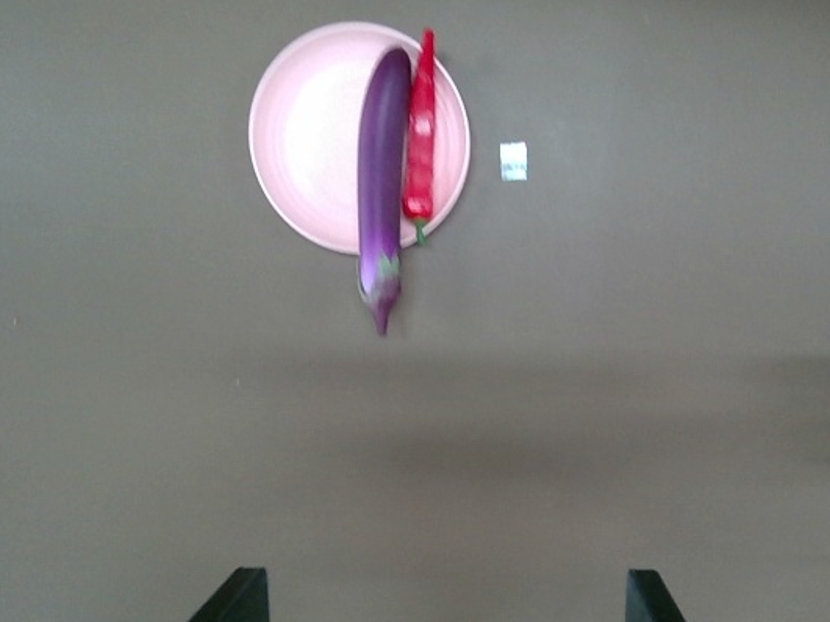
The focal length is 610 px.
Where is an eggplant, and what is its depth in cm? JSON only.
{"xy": [386, 97], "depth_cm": 50.8}
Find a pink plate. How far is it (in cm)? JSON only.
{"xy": [311, 89], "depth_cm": 54.8}
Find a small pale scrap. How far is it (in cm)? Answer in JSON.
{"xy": [511, 152], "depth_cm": 56.5}
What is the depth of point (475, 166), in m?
0.568
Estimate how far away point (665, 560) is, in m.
0.648
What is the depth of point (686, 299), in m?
0.594
